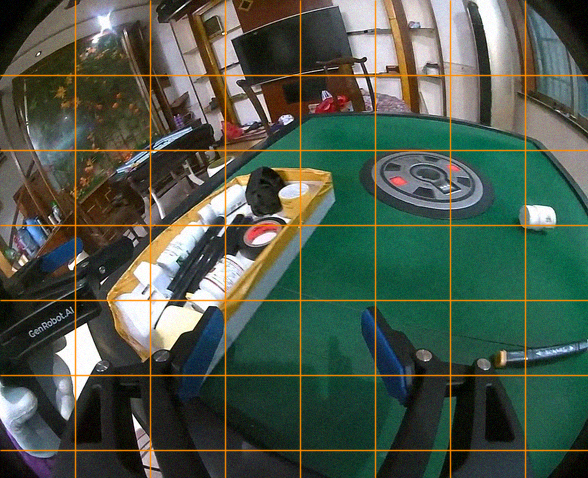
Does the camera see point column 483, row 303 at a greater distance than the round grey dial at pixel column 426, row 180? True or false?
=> false
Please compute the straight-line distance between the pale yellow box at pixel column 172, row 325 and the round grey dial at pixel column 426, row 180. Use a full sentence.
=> Measured point to point, the pale yellow box at pixel column 172, row 325 and the round grey dial at pixel column 426, row 180 are 37.8 cm apart.
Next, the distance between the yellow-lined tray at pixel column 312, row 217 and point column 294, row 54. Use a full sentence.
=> From the yellow-lined tray at pixel column 312, row 217 to point column 294, row 54 it is 236.2 cm.
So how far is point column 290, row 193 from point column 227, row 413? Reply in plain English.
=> Straight-line distance, point column 290, row 193 to point column 227, row 413: 25.2 cm.
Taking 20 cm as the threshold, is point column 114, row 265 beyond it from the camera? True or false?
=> false
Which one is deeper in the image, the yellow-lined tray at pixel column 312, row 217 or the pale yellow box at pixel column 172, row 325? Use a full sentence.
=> When the pale yellow box at pixel column 172, row 325 and the yellow-lined tray at pixel column 312, row 217 are compared by camera distance, the farther is the yellow-lined tray.
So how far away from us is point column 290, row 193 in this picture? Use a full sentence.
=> From the viewpoint of this photo, point column 290, row 193 is 28.2 cm away.
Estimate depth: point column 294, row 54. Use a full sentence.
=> From the look of it, point column 294, row 54 is 165.7 cm from the camera.
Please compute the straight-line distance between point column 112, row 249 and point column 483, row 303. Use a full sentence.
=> The segment joining point column 112, row 249 and point column 483, row 303 has a length of 29.6 cm.
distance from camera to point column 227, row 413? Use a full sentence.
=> From where the picture was taken, point column 227, row 413 is about 13.9 cm away.
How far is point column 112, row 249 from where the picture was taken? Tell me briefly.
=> Point column 112, row 249 sits 11.3 cm from the camera.
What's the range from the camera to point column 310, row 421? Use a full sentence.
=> Seen from the camera, point column 310, row 421 lies at a depth of 12.6 cm.
